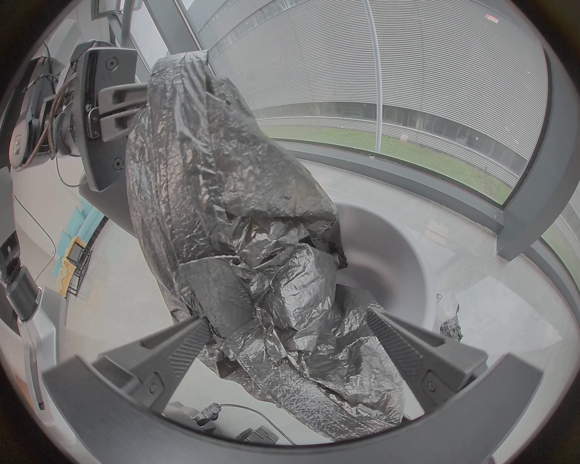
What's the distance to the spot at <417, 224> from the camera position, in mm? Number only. 375
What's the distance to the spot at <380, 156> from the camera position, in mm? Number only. 501
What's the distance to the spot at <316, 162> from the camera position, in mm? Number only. 660
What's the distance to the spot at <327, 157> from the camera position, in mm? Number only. 599
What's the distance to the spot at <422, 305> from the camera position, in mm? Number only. 111
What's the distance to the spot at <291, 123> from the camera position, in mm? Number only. 674
